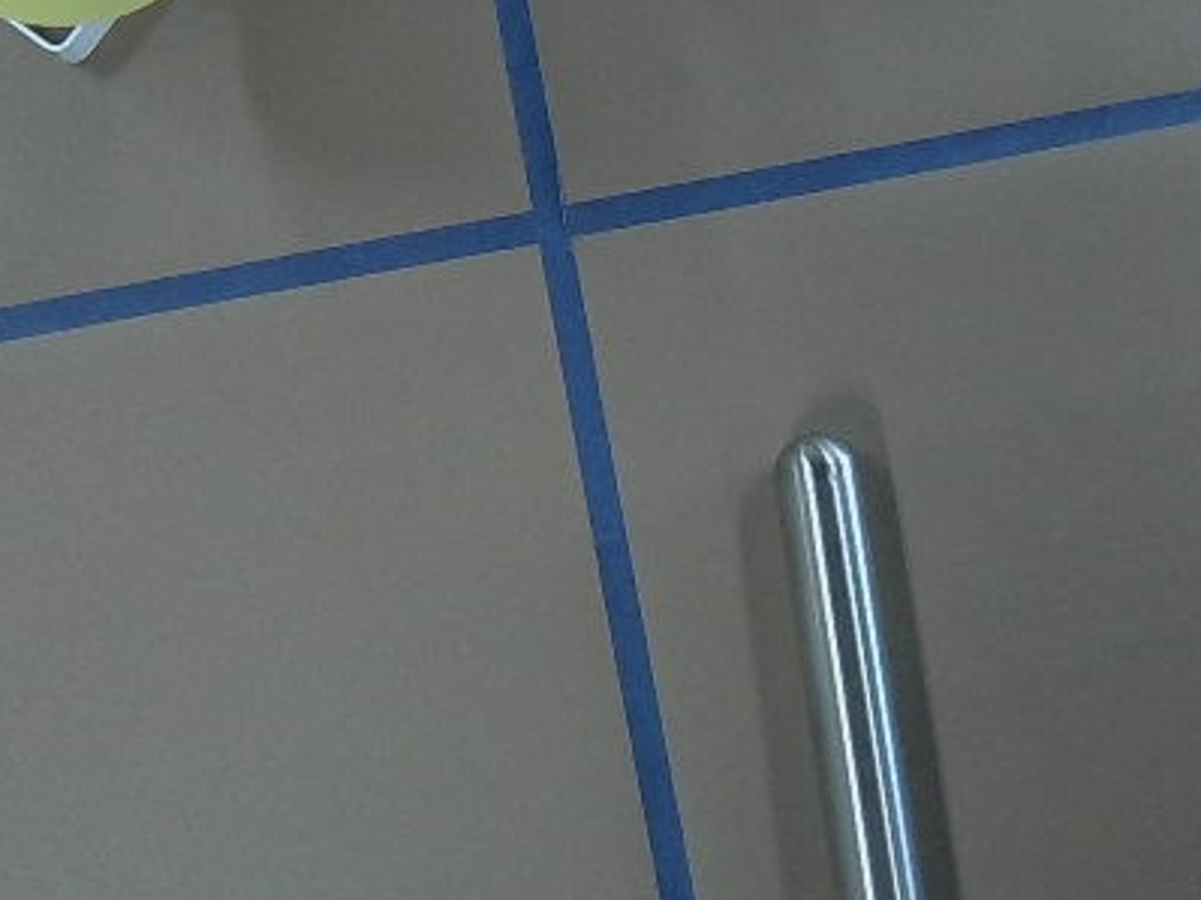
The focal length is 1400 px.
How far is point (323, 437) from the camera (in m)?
0.405
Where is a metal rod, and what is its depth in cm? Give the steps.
Position in the image: (853, 705)
Edges: (820, 760), (900, 748)
Apparent size = sqrt((900 - 820)^2 + (760 - 748)^2) = 81 px
Real size ≈ 2.2 cm
Distance = focal length * real size / apparent size = 1400 * 2.2 / 81 = 38.0 cm
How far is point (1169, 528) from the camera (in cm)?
40.7
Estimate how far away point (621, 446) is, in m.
0.407
